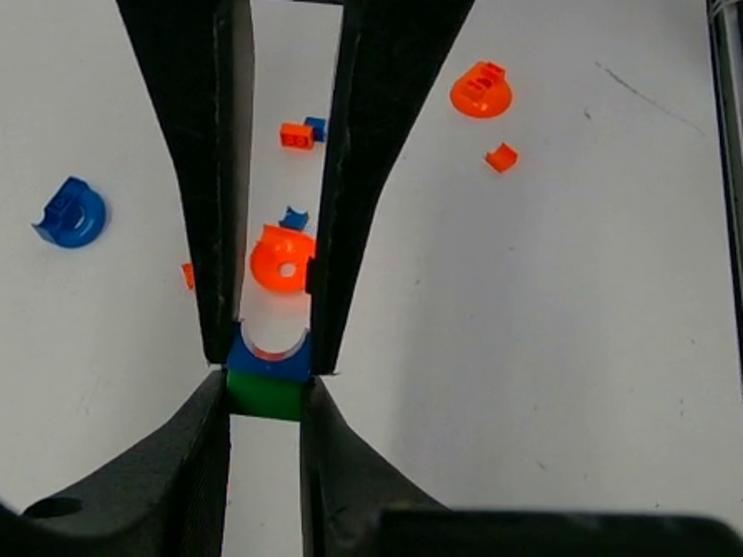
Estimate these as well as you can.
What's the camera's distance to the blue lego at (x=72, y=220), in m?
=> 0.471 metres
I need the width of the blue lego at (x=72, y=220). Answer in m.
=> 0.041 metres
